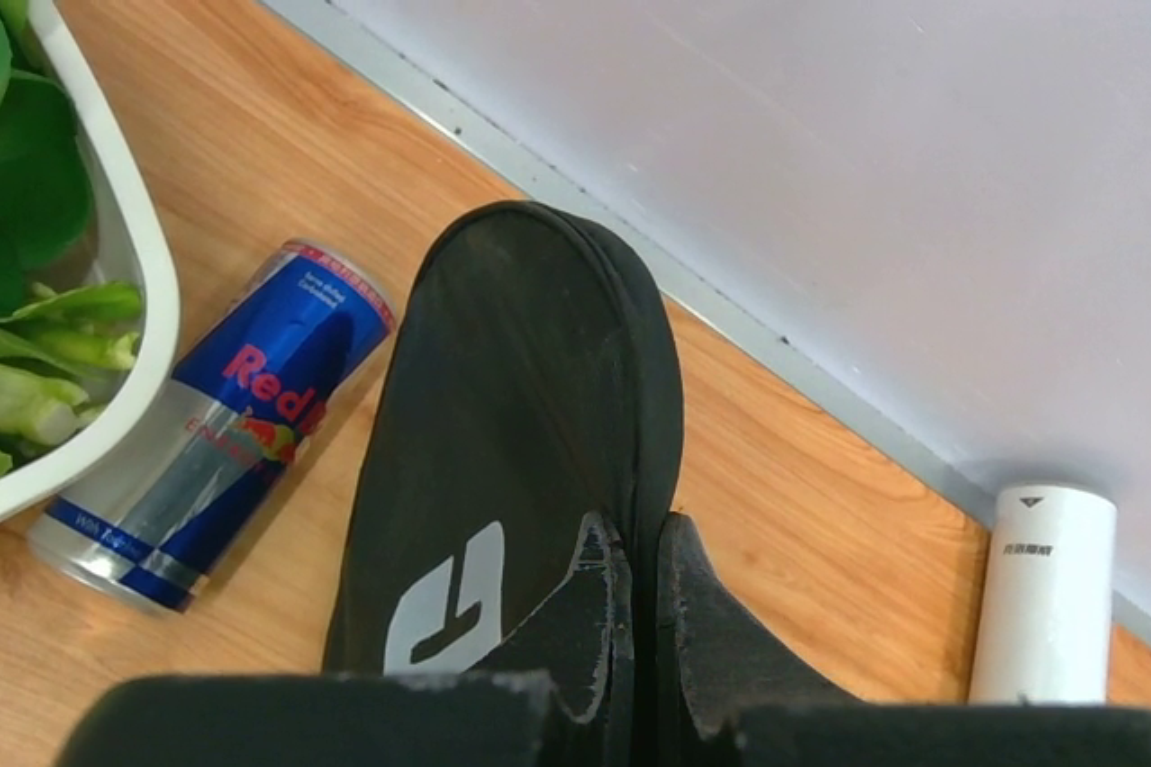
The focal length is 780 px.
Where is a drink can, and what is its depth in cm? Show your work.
Position in the image: (139, 526)
Edge pixels: (94, 586), (340, 255)
Span in pixels = √((340 - 94)² + (586 - 255)²) = 412 px
True span ≈ 13.4 cm
Distance from the camera = focal length · true span / span in pixels = 780 · 13.4 / 412 = 25.4 cm
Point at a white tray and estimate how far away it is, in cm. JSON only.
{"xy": [128, 234], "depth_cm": 22.8}
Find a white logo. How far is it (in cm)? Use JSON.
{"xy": [447, 620], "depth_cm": 20.4}
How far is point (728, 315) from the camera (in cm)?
43.8
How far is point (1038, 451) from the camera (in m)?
0.448
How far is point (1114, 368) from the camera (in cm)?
36.9
